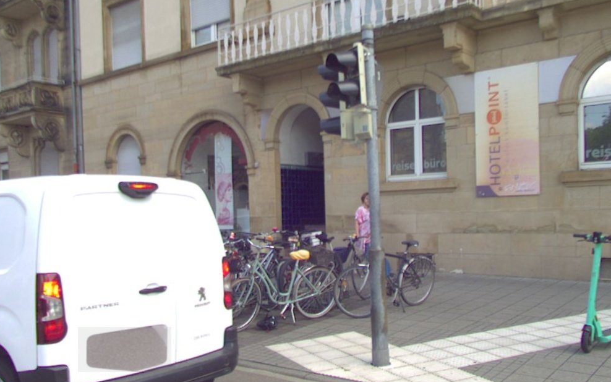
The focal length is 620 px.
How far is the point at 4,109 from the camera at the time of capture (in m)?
20.2

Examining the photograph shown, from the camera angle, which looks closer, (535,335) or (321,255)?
(535,335)

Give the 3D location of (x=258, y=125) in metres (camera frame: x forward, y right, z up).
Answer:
(14.71, -1.12, 1.52)

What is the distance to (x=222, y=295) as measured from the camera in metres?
3.83

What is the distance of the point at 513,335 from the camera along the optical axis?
691 cm

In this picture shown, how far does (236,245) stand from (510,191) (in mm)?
8133

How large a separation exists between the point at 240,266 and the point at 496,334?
4059mm

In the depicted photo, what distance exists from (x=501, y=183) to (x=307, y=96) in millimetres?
4662

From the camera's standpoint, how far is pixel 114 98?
18067mm

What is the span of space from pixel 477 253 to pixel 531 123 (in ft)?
7.87

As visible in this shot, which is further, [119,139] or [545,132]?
[119,139]

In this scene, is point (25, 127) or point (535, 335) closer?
point (535, 335)

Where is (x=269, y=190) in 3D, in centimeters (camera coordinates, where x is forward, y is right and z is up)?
(1450, -85, 0)

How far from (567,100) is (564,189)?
4.65 ft

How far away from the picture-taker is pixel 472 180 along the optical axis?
11.6 metres

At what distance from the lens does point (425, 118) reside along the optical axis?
40.5 feet

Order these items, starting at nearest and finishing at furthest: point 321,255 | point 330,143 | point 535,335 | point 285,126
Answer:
1. point 535,335
2. point 321,255
3. point 330,143
4. point 285,126

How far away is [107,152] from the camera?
719 inches

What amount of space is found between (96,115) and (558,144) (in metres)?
13.4

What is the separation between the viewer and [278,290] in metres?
4.33

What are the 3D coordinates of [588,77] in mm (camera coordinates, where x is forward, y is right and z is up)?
(10691, 4634, 1804)

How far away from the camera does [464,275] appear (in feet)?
37.5

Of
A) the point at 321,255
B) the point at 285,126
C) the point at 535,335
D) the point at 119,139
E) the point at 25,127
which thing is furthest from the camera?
the point at 25,127
